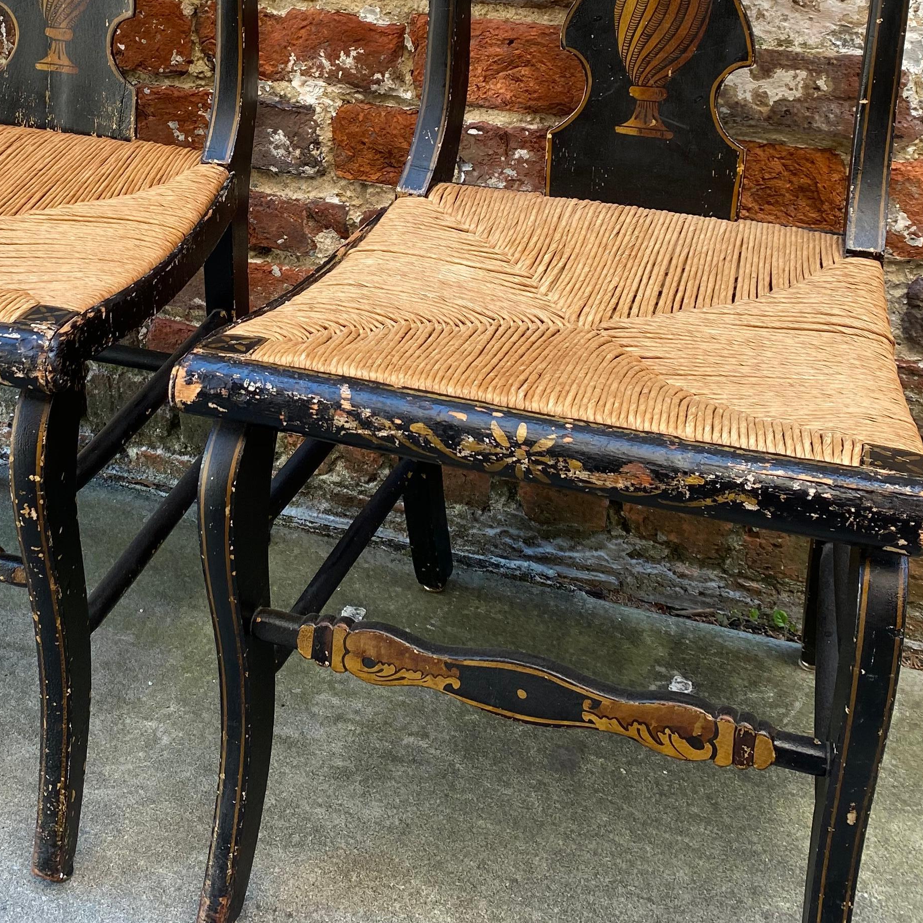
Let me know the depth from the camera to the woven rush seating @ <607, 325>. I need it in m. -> It's 1.101 m away.
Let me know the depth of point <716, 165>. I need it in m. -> It's 1.250 m away.
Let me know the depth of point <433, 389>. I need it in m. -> It's 1.013 m away.
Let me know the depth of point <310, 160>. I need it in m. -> It's 1.483 m away.
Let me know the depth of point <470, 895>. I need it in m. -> It's 1.167 m away.
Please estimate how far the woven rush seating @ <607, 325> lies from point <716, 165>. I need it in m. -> About 0.203 m.
